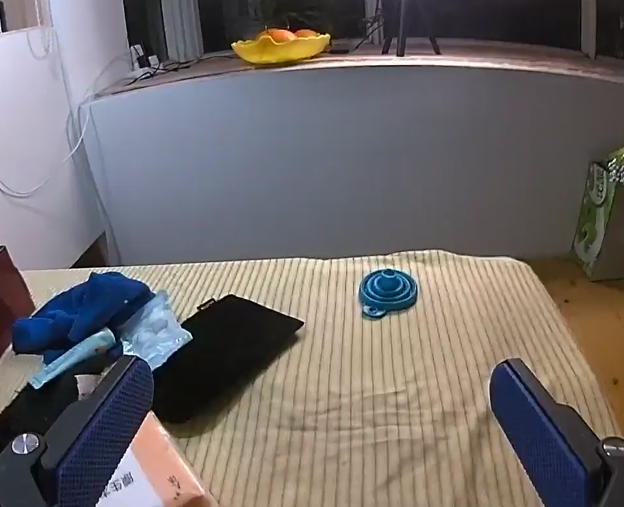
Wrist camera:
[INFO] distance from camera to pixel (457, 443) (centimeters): 25
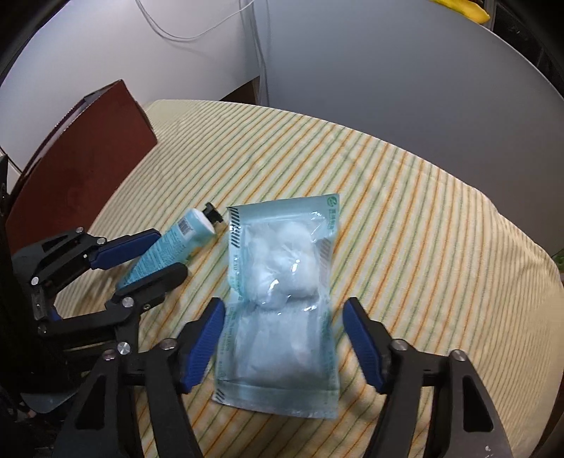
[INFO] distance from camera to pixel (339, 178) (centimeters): 15
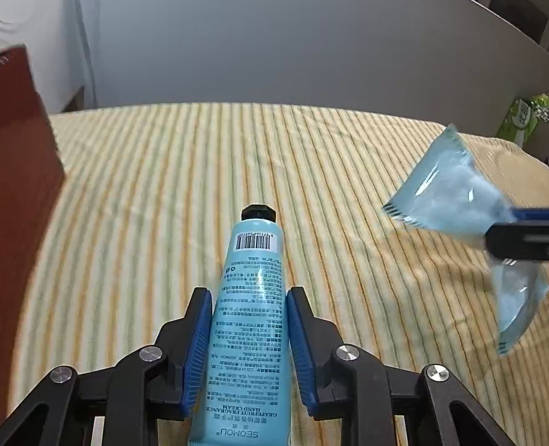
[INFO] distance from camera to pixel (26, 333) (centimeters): 10
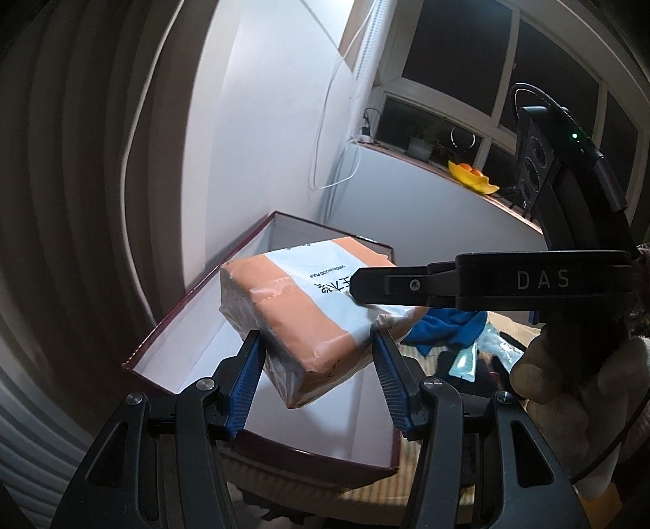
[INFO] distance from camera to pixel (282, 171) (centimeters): 35
